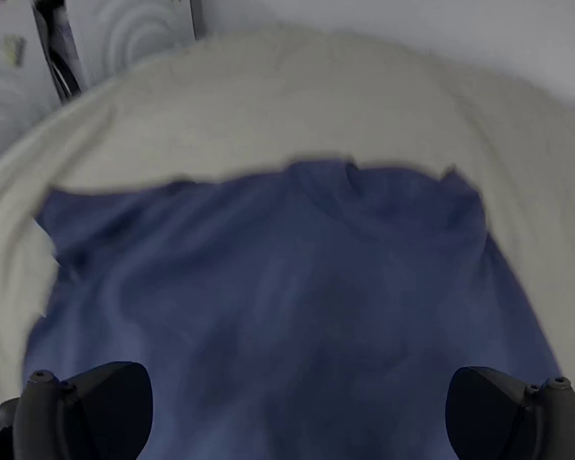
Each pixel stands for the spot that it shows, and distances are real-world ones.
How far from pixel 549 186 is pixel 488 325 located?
23.0 centimetres

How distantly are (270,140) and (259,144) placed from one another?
0.045ft

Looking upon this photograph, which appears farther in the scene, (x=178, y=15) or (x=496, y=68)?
(x=178, y=15)

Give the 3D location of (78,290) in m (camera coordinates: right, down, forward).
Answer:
(-0.181, 0.052, 0.205)

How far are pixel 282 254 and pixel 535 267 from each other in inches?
8.93

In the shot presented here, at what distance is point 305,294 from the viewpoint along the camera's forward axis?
0.20m

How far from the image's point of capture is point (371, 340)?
0.18 m

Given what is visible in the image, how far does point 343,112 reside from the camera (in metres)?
0.35

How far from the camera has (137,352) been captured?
17.3 centimetres

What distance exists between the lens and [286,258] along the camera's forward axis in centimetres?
22.1

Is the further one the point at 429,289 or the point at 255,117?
the point at 255,117

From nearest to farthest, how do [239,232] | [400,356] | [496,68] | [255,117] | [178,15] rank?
1. [400,356]
2. [239,232]
3. [255,117]
4. [496,68]
5. [178,15]

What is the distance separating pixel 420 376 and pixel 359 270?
8.9cm

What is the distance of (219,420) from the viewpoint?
14.7cm

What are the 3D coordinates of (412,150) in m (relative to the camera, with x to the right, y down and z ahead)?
(0.138, -0.089, 0.292)

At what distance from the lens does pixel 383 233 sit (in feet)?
0.75

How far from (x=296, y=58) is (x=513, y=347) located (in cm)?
57.6

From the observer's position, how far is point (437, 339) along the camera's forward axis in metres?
0.17

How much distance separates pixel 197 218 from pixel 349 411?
7.52 inches

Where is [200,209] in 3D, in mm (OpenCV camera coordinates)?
(-78, -18, 250)

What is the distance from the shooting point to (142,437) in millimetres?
69

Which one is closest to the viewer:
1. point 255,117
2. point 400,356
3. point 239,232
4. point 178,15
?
point 400,356

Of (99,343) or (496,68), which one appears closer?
(99,343)
